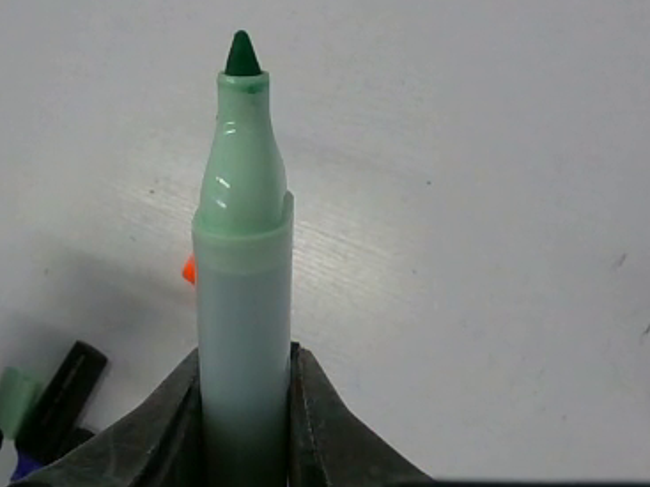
(1) I want to know how far point [82, 206] is from the camera. Tell me briefly.
Solution: Somewhere near 43.5 cm.
(2) From the camera's point of view, which is nearer: point [535, 229] or point [337, 408]? Answer in a sentence.
Solution: Point [337, 408] is the nearer one.
(3) At what distance from the camera does point [174, 54] appear? Answer in a sentence.
Solution: It's 43.8 cm away.
(4) For this image, is point [250, 406] less than 15 cm away from the camera?
Solution: yes
